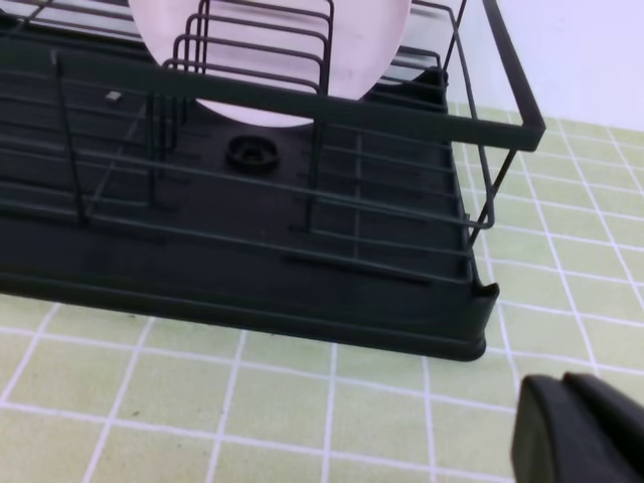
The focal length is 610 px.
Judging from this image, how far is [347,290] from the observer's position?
14.24 inches

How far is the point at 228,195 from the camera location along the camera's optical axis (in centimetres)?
41.1

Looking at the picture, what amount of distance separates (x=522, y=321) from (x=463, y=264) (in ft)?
0.17

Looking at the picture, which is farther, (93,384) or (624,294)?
(624,294)

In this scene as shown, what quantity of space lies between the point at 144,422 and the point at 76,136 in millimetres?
234

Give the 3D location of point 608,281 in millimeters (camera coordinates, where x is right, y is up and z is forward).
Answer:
(206, -15, 428)

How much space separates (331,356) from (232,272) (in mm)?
77

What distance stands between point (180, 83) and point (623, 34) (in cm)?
45.3

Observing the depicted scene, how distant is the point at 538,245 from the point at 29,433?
1.144 feet

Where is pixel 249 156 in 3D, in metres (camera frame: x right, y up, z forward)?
(-0.045, 0.076, 0.447)

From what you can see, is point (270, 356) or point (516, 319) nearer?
point (270, 356)

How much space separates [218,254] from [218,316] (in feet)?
0.14

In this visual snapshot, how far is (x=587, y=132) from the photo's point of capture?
23.44 inches

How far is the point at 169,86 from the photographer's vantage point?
0.919 ft

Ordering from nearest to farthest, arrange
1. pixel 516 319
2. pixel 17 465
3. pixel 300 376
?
pixel 17 465
pixel 300 376
pixel 516 319

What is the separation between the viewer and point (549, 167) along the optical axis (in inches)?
20.98

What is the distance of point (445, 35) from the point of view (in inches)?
21.95

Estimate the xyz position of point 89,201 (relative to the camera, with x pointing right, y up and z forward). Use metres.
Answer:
(-0.136, 0.036, 0.378)

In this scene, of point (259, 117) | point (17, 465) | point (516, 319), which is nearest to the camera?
point (17, 465)

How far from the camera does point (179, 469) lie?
274 millimetres

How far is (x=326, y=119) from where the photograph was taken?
285 mm

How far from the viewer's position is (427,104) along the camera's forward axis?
1.709ft
